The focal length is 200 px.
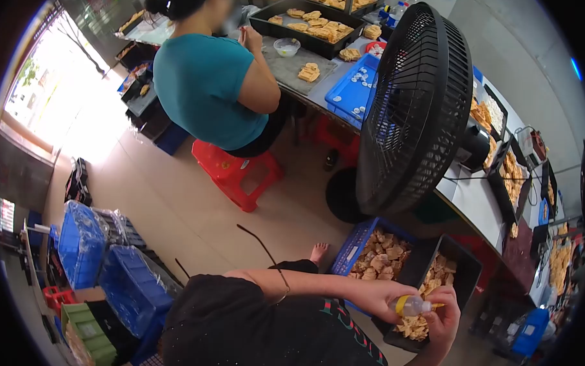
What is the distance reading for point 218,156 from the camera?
2.898ft

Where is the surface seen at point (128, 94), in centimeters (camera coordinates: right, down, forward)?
(-130.5, -71.3, 105.0)

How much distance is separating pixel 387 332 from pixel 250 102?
96.1 cm

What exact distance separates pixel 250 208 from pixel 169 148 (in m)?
0.800

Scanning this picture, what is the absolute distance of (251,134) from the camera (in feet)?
2.285

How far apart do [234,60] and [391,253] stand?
1.081 metres

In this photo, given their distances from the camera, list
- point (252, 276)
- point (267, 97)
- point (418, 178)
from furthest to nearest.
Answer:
point (267, 97) > point (252, 276) > point (418, 178)

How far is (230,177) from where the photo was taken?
0.893 meters

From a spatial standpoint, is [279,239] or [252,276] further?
[279,239]

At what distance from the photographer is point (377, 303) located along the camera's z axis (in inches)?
10.02

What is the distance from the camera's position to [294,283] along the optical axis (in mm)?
302

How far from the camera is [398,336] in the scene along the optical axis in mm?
598

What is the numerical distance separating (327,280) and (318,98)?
23.25 inches

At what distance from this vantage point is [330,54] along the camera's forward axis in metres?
0.671

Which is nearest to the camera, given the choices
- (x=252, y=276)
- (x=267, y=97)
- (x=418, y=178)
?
(x=418, y=178)

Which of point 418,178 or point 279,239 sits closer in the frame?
point 418,178

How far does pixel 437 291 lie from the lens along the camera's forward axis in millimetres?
213

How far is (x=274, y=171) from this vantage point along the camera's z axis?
46.61 inches

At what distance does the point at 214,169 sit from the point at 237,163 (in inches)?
4.38

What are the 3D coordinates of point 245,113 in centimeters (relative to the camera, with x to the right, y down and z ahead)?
(-14.4, -21.3, 57.3)

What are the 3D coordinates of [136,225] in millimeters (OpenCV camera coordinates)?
(-1627, 436, 1566)

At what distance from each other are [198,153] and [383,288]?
93.5 centimetres
